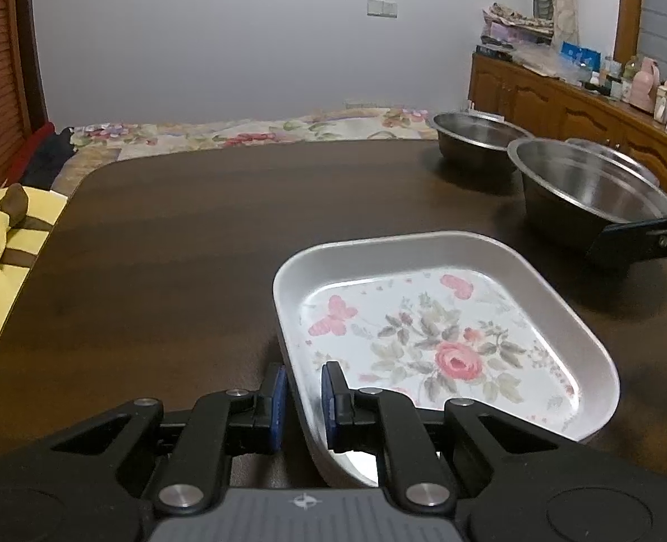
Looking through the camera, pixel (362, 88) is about 2.134 m away.
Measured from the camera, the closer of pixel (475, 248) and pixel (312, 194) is pixel (475, 248).
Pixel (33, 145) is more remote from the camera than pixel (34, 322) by 0.711 m.
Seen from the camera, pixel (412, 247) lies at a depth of 0.240 m.
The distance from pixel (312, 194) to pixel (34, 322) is 0.241 m.
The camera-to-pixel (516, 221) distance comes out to 0.341 m.
